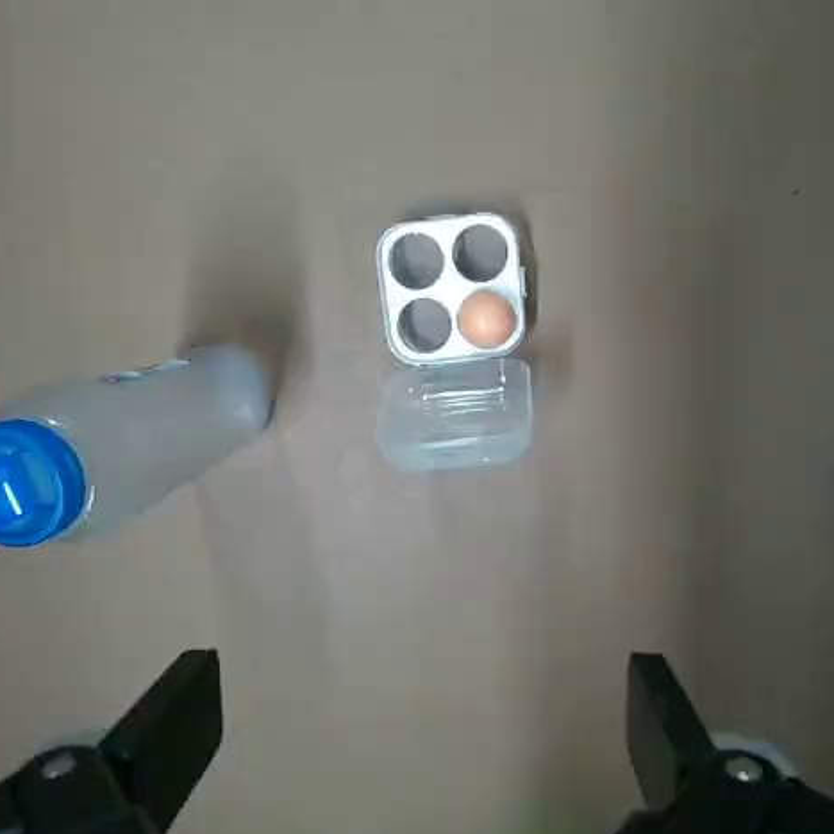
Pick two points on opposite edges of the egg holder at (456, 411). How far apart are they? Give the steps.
Physical size ≈ 10.0 cm
Edge pixels: (389, 346), (522, 338)
Size in pixels = √((522 - 389)² + (346 - 338)²) = 133 px
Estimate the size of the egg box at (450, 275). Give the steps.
Physical size ≈ 10.4 cm
Edge pixels: (443, 216), (461, 361)
Size in pixels = √((461 - 443)² + (361 - 216)²) = 146 px
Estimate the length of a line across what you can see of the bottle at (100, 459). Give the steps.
Physical size ≈ 8.1 cm
Edge pixels: (81, 381), (117, 525)
Size in pixels = √((117 - 81)² + (525 - 381)²) = 148 px
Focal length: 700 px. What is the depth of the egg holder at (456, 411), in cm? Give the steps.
Distance = focal length × physical size / size in pixels = 700 × 10.0 / 133 = 52.6 cm
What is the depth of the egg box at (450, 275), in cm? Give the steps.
Distance = focal length × physical size / size in pixels = 700 × 10.4 / 146 = 49.9 cm
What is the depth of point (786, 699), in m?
0.59
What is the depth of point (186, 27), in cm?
50.7
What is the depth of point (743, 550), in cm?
56.1
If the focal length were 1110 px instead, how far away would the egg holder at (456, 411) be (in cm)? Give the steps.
Distance = focal length × physical size / size in pixels = 1110 × 10.0 / 133 = 83.5 cm
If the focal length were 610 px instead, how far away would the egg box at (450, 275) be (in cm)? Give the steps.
Distance = focal length × physical size / size in pixels = 610 × 10.4 / 146 = 43.5 cm
